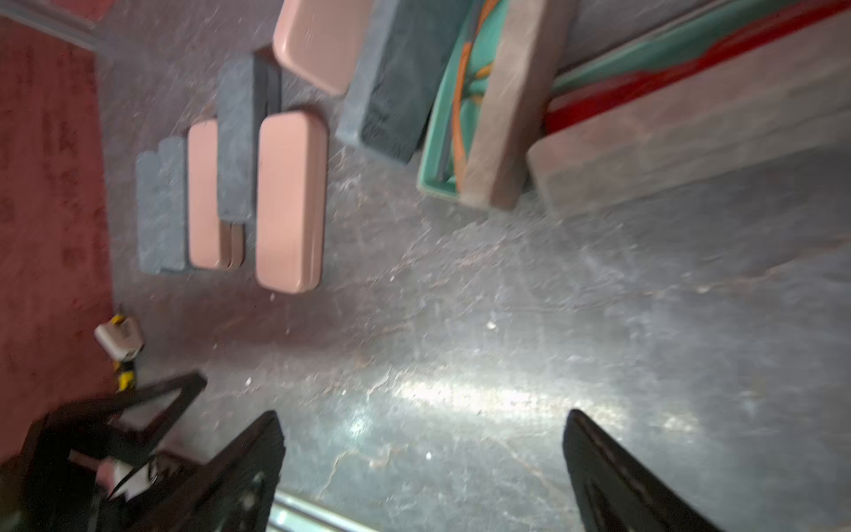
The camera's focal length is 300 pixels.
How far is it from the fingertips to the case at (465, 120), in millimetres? 196mm
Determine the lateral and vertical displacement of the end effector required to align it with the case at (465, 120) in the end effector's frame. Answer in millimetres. right 31mm, then up 76mm
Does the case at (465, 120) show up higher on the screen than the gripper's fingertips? yes
